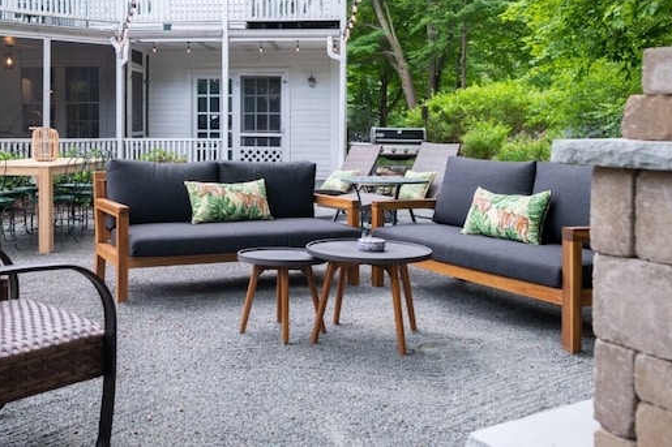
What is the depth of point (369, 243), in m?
3.707
